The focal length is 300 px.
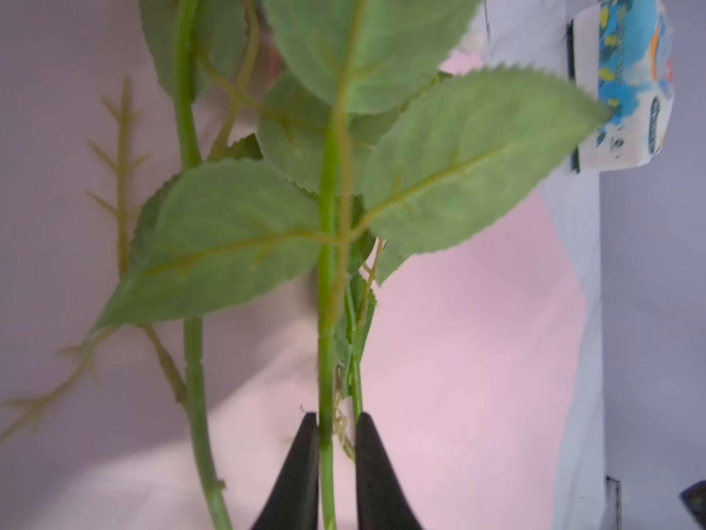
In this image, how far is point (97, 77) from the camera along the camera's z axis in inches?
3.02

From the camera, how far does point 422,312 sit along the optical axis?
6.78 inches

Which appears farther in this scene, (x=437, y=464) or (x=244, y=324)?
(x=437, y=464)

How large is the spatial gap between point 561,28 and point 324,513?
403 mm

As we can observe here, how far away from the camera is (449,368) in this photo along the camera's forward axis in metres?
0.193

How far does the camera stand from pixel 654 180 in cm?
40.8

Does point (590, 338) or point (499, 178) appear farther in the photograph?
point (590, 338)

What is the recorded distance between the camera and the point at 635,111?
275 mm

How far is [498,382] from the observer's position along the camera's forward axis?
0.238m

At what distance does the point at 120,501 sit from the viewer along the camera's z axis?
0.086m

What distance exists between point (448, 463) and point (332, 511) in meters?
0.105

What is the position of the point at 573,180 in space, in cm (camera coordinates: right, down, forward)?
(24.0, -8.6, 33.4)

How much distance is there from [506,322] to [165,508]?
0.235 meters

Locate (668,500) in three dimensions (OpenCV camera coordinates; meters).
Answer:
(0.501, 0.349, 0.501)

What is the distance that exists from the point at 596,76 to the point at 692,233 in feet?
0.861

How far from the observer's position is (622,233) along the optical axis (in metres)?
0.434

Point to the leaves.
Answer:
(223, 239)

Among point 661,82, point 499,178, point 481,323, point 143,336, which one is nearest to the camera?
point 499,178
